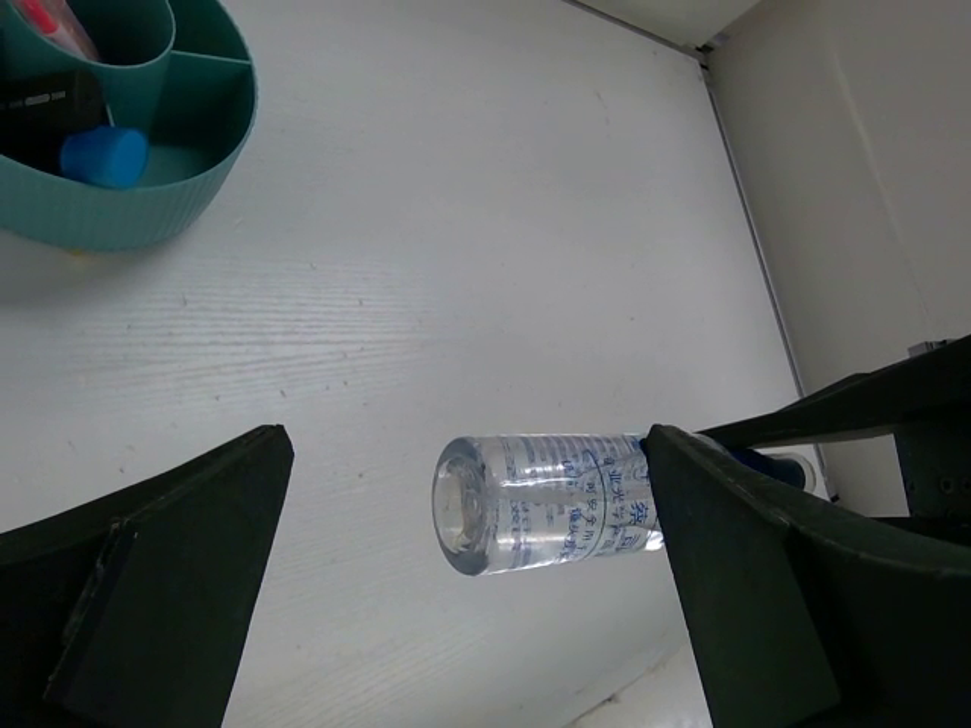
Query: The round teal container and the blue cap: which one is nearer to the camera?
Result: The blue cap
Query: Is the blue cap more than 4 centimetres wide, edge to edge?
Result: No
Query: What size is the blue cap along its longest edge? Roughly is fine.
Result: 3 centimetres
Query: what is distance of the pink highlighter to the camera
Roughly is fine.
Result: 25 centimetres
